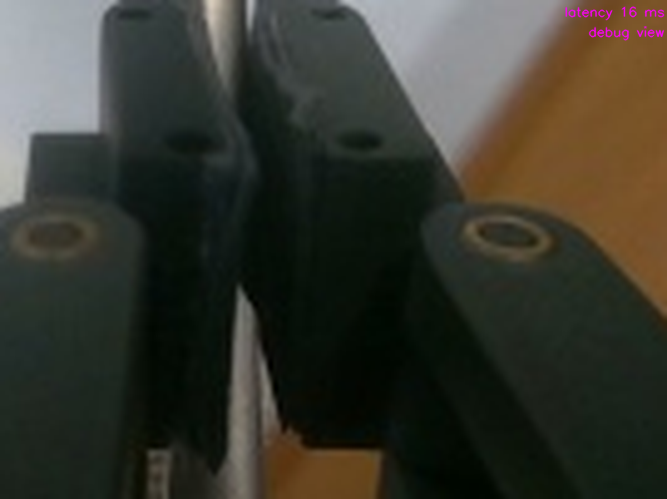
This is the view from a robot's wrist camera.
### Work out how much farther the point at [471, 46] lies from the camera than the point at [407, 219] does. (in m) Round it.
Depth difference is 0.07 meters.

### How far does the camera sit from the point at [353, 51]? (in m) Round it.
Approximately 0.10 meters.

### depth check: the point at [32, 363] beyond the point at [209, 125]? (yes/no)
No

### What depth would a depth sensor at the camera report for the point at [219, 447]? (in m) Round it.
Around 0.09 meters.

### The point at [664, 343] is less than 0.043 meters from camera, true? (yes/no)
No

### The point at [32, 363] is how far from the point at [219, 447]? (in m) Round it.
They're about 0.03 meters apart.

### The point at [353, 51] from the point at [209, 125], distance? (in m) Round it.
approx 0.02 meters

